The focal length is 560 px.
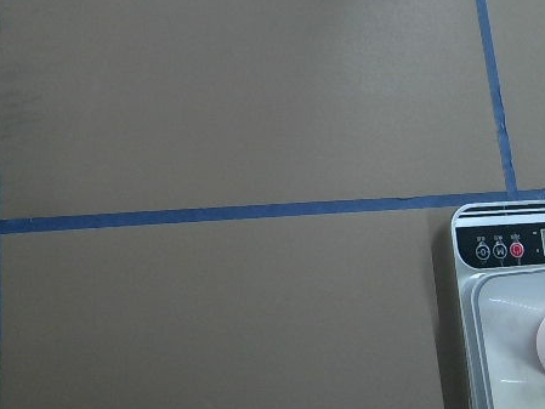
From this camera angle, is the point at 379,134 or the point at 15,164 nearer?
the point at 15,164

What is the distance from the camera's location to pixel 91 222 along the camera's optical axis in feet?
1.355

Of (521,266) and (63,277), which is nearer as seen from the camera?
(63,277)

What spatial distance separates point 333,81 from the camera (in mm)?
459

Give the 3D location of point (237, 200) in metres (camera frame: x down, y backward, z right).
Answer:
(-0.003, -0.431, -0.027)

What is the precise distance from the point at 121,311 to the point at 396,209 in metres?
0.221

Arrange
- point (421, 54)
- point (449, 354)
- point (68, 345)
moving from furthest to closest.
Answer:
point (421, 54) > point (449, 354) > point (68, 345)

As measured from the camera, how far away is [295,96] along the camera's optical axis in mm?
452

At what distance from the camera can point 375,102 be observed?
460 mm

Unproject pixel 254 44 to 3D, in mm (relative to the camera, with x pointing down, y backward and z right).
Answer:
(-128, -454, -14)

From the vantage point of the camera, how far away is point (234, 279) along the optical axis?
0.420 m

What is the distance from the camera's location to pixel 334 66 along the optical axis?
461 millimetres

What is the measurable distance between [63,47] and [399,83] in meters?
0.264

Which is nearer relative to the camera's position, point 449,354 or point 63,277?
point 63,277

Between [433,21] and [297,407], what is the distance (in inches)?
13.24

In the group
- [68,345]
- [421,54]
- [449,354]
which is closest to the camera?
[68,345]

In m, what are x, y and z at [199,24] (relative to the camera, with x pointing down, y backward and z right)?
(-0.141, -0.451, -0.057)

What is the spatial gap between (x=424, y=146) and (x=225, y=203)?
170mm

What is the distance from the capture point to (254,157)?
438 millimetres

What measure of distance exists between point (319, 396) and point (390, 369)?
58 mm

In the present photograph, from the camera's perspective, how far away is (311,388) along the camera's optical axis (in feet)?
1.355

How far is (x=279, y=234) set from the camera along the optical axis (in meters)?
0.430

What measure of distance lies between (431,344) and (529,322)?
75 millimetres
